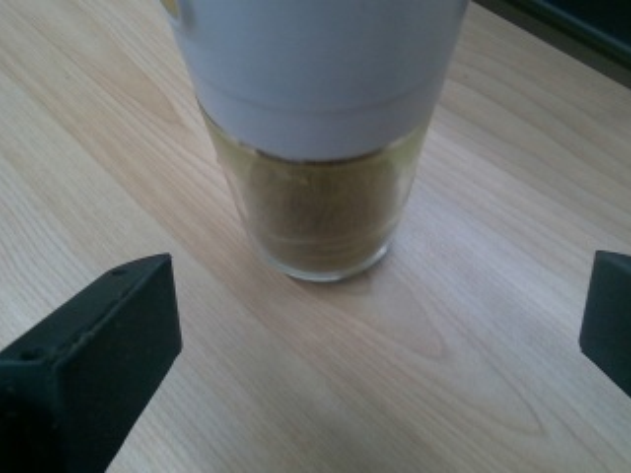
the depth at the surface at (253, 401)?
The camera depth at the surface at (253, 401) is 14.8cm.

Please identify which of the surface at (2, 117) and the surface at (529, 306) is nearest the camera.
Of the surface at (2, 117) and the surface at (529, 306), the camera is closer to the surface at (529, 306).

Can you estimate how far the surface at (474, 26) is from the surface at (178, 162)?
The surface at (178, 162) and the surface at (474, 26) are 17.5cm apart.

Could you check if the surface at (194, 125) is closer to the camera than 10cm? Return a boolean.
False

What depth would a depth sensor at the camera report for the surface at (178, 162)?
In this image, the depth of the surface at (178, 162) is roughly 19.2cm.

